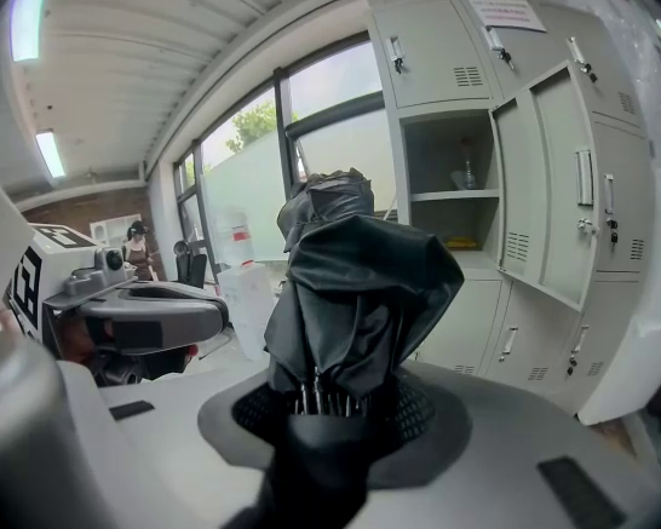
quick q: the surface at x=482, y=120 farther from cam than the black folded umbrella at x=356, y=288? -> yep
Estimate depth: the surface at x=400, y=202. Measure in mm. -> 453 mm
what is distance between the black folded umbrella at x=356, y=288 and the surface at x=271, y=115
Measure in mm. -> 2020 mm
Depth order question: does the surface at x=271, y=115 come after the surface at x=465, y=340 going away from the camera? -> yep
